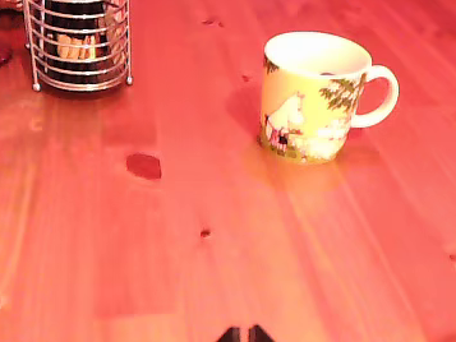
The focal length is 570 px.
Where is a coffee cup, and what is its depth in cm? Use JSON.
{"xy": [312, 97], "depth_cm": 41.5}
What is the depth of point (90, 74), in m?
0.501
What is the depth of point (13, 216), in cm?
38.4
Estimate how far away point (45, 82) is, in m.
0.508
